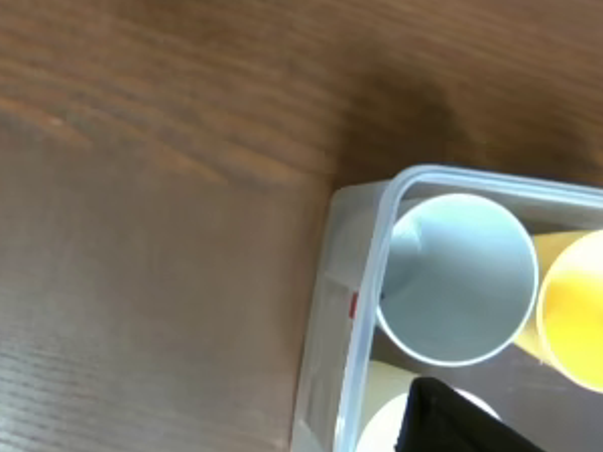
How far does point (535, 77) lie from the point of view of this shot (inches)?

16.5 in

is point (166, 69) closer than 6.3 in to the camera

nope

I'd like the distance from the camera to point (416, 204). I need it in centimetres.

30.7 cm

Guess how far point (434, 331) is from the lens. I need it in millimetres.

341 mm

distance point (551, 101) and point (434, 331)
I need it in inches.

6.8 in

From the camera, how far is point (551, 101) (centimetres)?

42.3 cm

